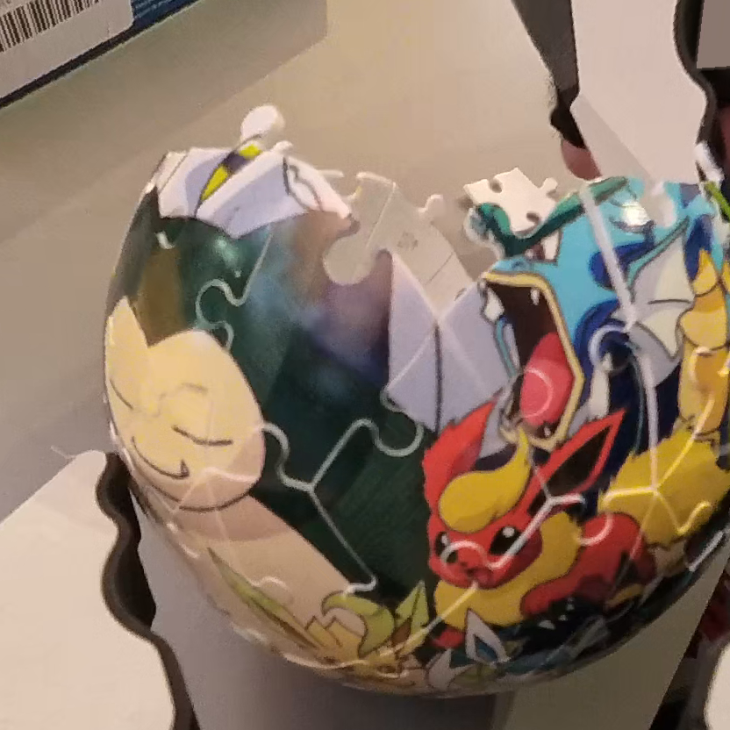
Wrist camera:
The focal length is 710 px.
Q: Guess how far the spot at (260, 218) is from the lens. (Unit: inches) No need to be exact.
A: 4
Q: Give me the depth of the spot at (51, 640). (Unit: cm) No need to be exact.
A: 8
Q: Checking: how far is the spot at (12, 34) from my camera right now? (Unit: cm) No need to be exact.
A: 26
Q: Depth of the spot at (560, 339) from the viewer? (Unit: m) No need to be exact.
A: 0.09
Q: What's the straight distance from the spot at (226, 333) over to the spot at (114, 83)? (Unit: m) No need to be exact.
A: 0.22
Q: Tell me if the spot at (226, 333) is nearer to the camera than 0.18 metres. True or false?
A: True.
